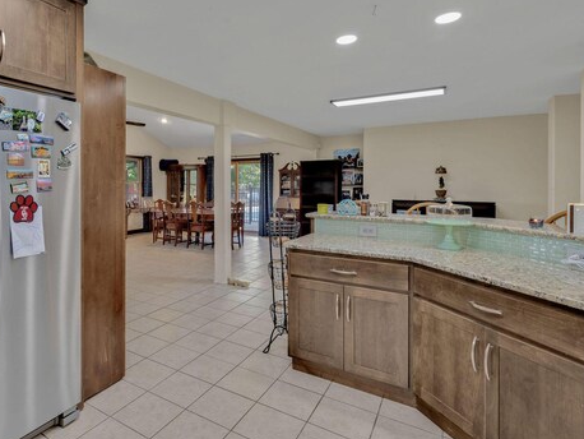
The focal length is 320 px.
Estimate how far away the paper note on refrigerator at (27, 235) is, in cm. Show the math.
Edges: (39, 205), (39, 254)
Physical size ≈ 24.4 cm
Size in pixels = 254 − 205 = 49 px
Depth = focal length × physical size ÷ size in pixels = 320 × 24.4 ÷ 49 = 159.3 cm
